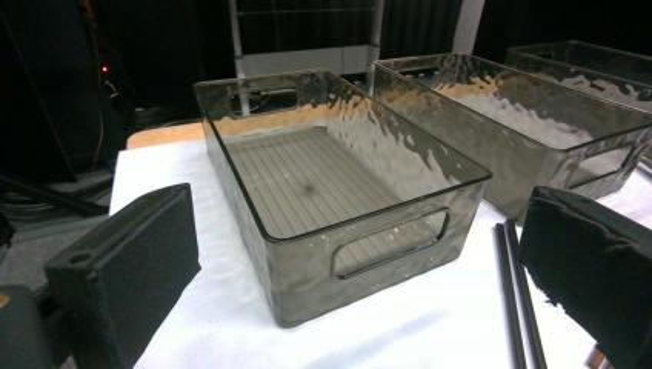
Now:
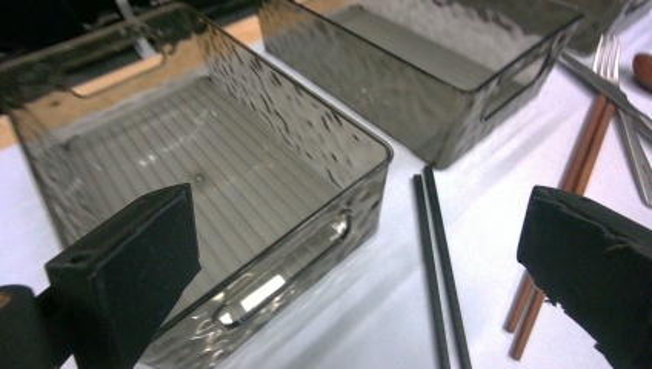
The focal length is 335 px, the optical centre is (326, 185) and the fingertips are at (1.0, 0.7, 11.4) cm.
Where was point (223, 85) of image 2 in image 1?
[337, 133]
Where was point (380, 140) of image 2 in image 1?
[481, 164]
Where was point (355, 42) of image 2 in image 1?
[458, 110]
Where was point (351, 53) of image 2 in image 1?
[451, 120]
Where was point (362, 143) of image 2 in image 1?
[463, 170]
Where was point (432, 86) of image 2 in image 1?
[524, 147]
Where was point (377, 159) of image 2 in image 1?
[478, 175]
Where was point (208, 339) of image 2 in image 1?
[317, 278]
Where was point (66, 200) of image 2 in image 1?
[231, 180]
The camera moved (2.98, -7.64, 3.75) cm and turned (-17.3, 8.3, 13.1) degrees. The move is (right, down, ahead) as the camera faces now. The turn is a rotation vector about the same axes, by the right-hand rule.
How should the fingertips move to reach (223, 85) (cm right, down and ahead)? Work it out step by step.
Same point in image 1: (337, 133)
Lens distortion: small
Corrected for the turn = (337, 133) rotated by (17.3, -8.3, -13.1) degrees = (261, 25)
Shift in y = 25 - 85 = -60 px
Pixels from centre = 25 - 185 = -160 px
Depth = (focal length * move down - pixels from centre * move ahead) / shift = (335 * (-7.64) - (-160) * 3.75) / (-60) = (-2559.4 - (-600)) / (-60) = -1959.4 / (-60) = 32.7 cm
Right of the camera = (x - centre x) * depth / focal length = (223 - 326) * 32.7 / 335 = -10.1 cm
Down from the camera = (y - centre y) * depth / focal length = (85 - 185) * 32.7 / 335 = -9.8 cm
Offset = (right, down, depth) - fingertips = (-10.1, -9.8, 32.7) - (1.0, 0.7, 11.4) = (-11.1, -10.5, 21.3) cm
Would the fingertips close on that exact spot? no
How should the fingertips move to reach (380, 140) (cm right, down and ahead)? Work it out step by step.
Same point in image 1: (481, 164)
Lens distortion: small
Corrected for the turn = (481, 164) rotated by (17.3, -8.3, -13.1) degrees = (415, 31)
Shift in y = 31 - 140 = -109 px
Pixels from centre = 31 - 185 = -154 px
Depth = (focal length * move down - pixels from centre * move ahead) / shift = (335 * (-7.64) - (-154) * 3.75) / (-109) = (-2559.4 - (-577.5)) / (-109) = -1981.9 / (-109) = 18.2 cm
Right of the camera = (x - centre x) * depth / focal length = (380 - 326) * 18.2 / 335 = 2.9 cm
Down from the camera = (y - centre y) * depth / focal length = (140 - 185) * 18.2 / 335 = -2.4 cm
Offset = (right, down, depth) - fingertips = (2.9, -2.4, 18.2) - (1.0, 0.7, 11.4) = (1.9, -3.1, 6.8) cm
Would the fingertips close on that exact spot? no
